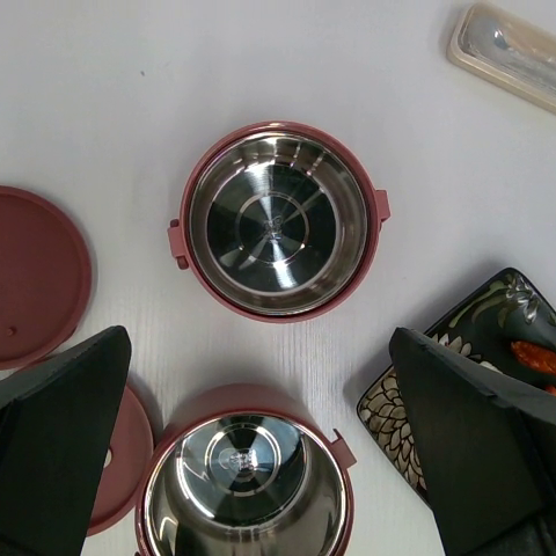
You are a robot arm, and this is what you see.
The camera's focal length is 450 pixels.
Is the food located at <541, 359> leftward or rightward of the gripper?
The lateral correction needed for the food located at <541, 359> is to the right.
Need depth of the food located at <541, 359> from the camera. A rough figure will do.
The camera is separated from the food located at <541, 359> by 15 inches.
